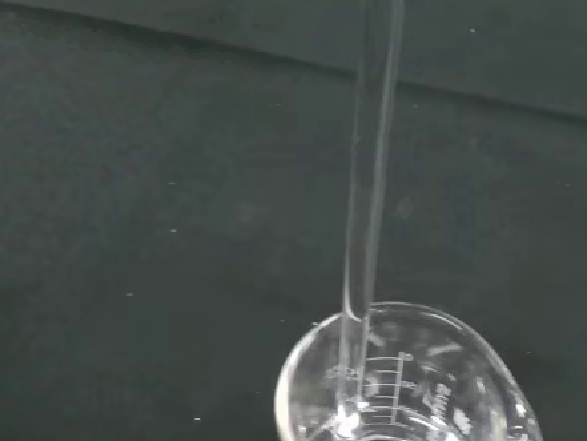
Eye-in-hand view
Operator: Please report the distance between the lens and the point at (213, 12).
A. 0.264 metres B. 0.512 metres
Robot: B
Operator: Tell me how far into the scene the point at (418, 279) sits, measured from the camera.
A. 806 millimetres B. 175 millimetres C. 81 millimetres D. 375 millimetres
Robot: D
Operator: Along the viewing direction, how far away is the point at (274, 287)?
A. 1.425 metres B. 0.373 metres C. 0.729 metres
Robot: B
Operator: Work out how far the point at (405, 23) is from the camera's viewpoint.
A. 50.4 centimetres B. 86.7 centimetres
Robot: A
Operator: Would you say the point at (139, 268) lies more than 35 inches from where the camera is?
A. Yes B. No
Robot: B
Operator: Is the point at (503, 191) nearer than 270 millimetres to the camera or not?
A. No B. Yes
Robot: A
